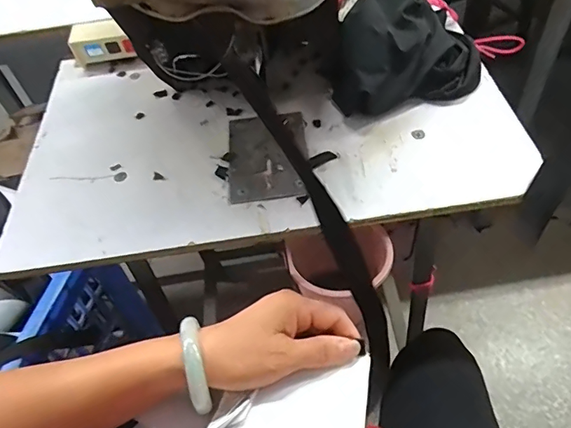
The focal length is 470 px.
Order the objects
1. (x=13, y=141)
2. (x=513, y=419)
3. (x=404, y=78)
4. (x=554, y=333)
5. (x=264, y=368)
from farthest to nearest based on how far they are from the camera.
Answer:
(x=13, y=141)
(x=554, y=333)
(x=513, y=419)
(x=404, y=78)
(x=264, y=368)

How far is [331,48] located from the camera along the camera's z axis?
62.6cm

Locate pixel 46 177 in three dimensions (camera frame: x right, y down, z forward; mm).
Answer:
(-289, -44, 583)

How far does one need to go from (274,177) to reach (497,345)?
81.1 centimetres

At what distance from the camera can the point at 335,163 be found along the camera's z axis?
0.544 m

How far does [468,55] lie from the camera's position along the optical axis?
586 mm

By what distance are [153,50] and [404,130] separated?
1.118 ft

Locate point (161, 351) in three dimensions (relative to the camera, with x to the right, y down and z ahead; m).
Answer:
(-0.089, 0.099, 0.343)

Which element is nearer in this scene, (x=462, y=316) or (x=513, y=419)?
(x=513, y=419)

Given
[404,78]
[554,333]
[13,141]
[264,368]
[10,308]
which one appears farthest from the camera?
[13,141]

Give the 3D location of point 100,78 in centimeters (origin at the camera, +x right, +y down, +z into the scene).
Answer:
(-27.6, -20.2, 71.5)

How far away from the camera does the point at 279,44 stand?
67.7 centimetres

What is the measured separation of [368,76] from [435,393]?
1.226 feet

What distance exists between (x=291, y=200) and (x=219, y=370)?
8.89 inches

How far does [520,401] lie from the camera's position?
99.1 cm

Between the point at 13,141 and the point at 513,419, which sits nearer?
the point at 513,419

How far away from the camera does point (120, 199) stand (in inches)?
23.20

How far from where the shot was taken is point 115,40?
0.687 meters

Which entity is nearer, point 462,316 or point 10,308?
point 10,308

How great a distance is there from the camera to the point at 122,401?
1.108ft

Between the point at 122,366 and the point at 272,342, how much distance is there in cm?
10.9

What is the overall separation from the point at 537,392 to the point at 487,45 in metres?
0.766

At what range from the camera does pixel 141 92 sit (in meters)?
0.663
